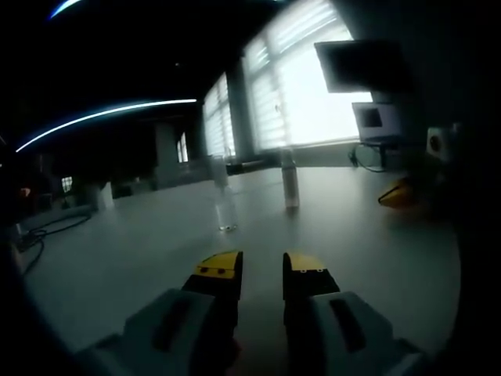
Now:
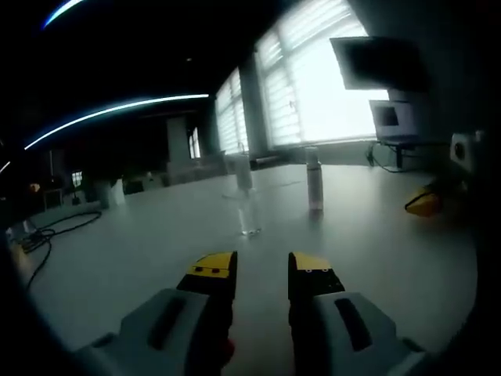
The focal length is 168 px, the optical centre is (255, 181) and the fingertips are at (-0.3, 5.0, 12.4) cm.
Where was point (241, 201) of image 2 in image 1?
[218, 198]
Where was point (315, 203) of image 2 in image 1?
[291, 200]
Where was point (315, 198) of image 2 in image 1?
[290, 196]
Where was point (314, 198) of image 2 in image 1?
[289, 196]
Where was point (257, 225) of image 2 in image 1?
[233, 221]
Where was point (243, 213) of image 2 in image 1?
[219, 209]
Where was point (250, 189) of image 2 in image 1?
[225, 187]
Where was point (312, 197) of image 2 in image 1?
[288, 195]
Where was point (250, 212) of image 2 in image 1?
[227, 209]
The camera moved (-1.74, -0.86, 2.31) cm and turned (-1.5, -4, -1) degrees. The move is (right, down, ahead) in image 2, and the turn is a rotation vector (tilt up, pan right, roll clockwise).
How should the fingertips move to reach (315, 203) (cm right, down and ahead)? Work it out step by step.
In image 1: (291, 200)
Lens distortion: too large to triangulate
Depth ≈ 30.0 cm
Right of the camera ≈ 11.5 cm
Down from the camera ≈ 4.2 cm
From the fingertips = (right, down, depth) - fingertips = (11.5, 4.2, 30.0) - (-0.3, 5.0, 12.4) = (11.8, -0.8, 17.6) cm
If I closed now, would that point be between the fingertips? no
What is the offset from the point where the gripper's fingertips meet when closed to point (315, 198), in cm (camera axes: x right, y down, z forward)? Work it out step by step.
In image 1: (290, 196)
Lens distortion: too large to triangulate
Depth ≈ 29.8 cm
Right of the camera ≈ 11.2 cm
Down from the camera ≈ 3.3 cm
From the fingertips = (right, down, depth) - fingertips = (11.2, 3.3, 29.8) - (-0.3, 5.0, 12.4) = (11.5, -1.7, 17.4) cm
If I closed now, would that point be between the fingertips? no
